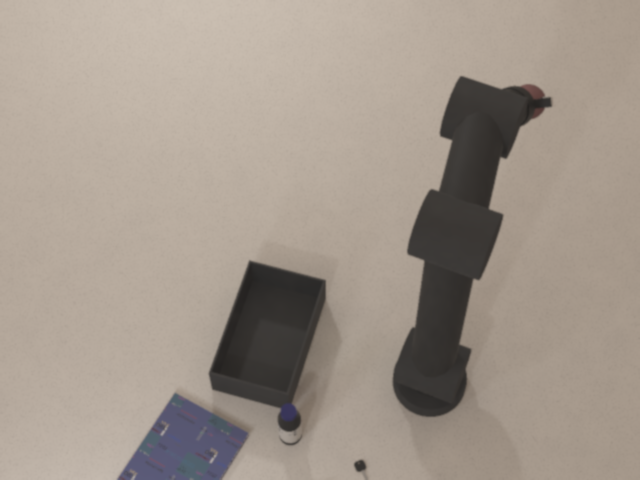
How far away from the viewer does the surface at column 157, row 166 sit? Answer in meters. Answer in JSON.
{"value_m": 2.77}
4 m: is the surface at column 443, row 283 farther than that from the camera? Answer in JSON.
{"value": false}
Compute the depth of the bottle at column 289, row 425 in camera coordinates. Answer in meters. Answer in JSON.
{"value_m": 2.38}
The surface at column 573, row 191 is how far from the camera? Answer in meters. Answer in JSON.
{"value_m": 2.73}
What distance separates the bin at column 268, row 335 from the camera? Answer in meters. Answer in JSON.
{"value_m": 2.58}
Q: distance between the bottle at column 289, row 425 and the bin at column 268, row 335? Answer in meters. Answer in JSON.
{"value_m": 0.25}
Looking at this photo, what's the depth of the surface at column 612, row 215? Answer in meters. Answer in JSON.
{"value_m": 2.70}
